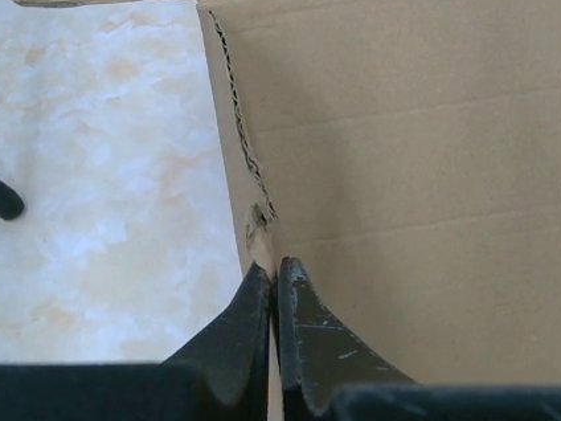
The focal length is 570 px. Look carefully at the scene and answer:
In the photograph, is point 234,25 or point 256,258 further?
point 234,25

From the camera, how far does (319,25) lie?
0.602ft

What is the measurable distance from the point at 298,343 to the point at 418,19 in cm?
13.3

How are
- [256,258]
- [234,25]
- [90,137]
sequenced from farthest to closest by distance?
[90,137], [234,25], [256,258]

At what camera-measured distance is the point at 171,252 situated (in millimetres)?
342

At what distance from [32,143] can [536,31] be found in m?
0.33

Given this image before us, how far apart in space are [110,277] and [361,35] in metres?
0.22

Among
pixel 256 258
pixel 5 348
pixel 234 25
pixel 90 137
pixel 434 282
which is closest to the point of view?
pixel 256 258

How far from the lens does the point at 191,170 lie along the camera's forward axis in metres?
0.37

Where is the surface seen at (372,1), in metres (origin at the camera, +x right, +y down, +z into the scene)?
(0.030, -0.067, 0.183)

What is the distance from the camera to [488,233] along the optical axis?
0.661 feet

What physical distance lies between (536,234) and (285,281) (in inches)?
4.69

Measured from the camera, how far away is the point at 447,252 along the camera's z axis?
201mm

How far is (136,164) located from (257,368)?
0.31 meters

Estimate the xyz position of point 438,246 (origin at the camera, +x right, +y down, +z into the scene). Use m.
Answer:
(0.055, 0.013, 0.200)

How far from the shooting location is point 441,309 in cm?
20.4

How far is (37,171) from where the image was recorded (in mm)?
378

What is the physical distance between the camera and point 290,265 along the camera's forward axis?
0.14m

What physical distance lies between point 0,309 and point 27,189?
8.2 cm

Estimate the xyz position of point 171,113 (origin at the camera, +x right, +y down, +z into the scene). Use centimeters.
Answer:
(-7.6, -6.8, 39.6)

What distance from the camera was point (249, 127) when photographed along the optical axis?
0.619 feet

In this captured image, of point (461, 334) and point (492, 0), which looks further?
point (461, 334)

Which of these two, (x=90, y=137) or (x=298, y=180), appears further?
(x=90, y=137)
